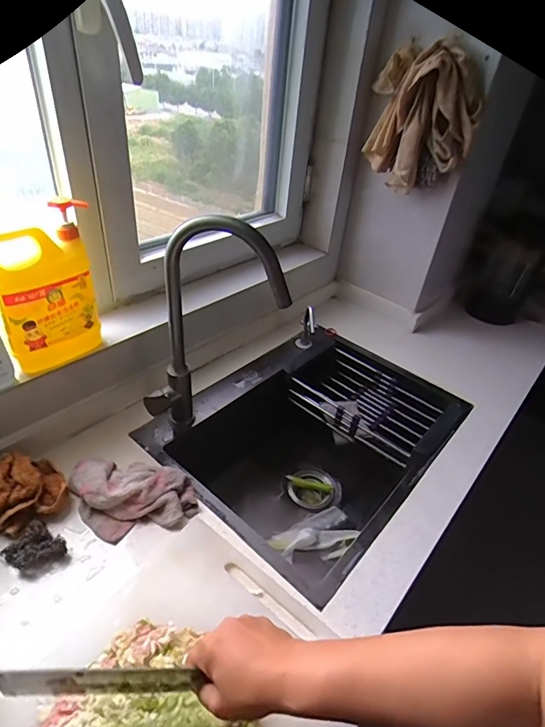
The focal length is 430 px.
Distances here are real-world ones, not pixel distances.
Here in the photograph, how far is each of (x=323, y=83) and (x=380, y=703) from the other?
109.2cm

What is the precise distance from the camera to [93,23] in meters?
0.595

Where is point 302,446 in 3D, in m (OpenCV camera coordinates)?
(0.084, 0.235, 1.208)

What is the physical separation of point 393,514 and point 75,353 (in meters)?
0.610

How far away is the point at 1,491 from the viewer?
0.613m

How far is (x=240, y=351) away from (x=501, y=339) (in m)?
0.729

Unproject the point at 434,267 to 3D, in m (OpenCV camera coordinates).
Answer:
(0.411, -0.244, 1.079)

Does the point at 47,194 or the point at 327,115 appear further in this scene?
the point at 327,115

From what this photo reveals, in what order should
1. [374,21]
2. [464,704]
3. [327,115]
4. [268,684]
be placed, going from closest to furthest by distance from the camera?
1. [464,704]
2. [268,684]
3. [374,21]
4. [327,115]

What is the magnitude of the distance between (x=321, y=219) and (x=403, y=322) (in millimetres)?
348

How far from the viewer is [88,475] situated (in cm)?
67.0

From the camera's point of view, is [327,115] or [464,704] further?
[327,115]

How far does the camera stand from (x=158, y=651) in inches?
19.26

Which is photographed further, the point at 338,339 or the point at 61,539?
the point at 338,339

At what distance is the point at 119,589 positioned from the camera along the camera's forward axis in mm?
578

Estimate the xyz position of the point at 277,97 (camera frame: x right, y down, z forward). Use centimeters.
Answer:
(1.1, -61.1, 98.0)

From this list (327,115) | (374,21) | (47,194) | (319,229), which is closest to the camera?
(47,194)

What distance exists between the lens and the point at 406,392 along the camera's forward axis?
100.9cm

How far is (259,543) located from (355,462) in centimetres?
58.3

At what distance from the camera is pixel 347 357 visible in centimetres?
108.8

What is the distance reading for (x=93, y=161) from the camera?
0.701 meters

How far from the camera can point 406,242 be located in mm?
1027

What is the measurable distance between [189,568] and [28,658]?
0.207m
